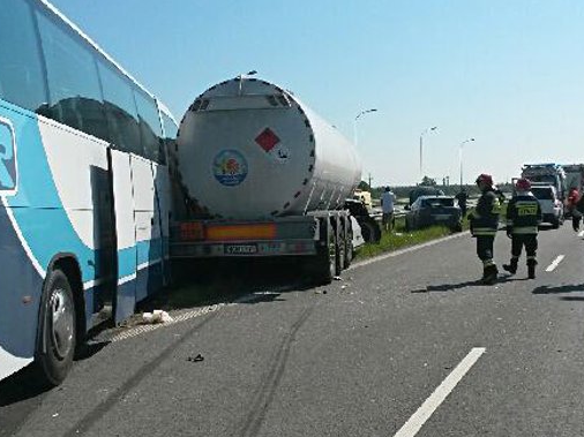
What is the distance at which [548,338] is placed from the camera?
381 inches

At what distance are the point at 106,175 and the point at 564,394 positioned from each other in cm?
502

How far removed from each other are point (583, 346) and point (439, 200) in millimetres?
28346

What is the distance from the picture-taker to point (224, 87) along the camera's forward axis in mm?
14589

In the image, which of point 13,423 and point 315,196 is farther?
point 315,196

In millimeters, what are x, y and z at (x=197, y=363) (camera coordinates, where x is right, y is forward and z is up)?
(-858, 8386, -1326)

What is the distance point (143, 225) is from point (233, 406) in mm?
5156

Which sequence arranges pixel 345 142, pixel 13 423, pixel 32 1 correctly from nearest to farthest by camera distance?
pixel 13 423 → pixel 32 1 → pixel 345 142

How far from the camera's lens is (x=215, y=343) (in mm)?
9554

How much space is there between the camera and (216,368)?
8156 mm

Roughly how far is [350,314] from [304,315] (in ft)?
1.93

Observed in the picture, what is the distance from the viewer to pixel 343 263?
1759 centimetres

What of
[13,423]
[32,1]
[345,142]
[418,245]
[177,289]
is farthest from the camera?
[418,245]

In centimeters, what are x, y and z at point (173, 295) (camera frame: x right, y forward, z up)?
(-181, 1406, -118)

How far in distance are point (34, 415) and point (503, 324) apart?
599 centimetres

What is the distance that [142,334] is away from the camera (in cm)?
1032

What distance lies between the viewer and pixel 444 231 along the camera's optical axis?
35.6m

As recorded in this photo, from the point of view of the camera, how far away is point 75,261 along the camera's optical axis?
314 inches

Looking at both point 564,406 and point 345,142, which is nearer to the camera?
point 564,406

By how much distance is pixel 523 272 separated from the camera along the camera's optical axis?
17574 millimetres

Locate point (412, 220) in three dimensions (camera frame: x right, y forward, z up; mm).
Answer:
(4910, 37872, -99)

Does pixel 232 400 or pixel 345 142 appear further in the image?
pixel 345 142

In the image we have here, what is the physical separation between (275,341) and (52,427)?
12.1ft
